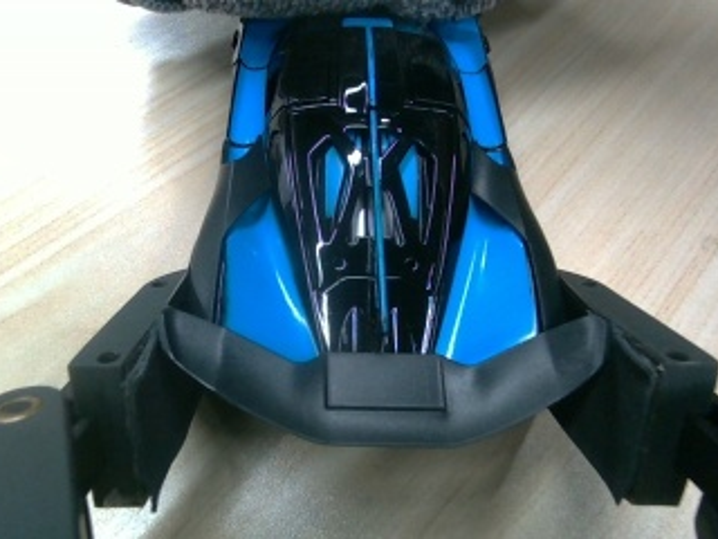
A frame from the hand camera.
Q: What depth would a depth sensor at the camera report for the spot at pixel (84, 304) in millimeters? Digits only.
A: 108
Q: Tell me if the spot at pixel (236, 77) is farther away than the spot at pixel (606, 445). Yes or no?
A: yes
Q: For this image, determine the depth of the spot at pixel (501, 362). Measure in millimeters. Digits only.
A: 68
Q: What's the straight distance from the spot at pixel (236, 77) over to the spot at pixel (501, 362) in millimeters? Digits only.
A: 81
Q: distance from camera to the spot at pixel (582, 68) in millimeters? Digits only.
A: 162
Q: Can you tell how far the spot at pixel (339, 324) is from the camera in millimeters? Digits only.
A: 73
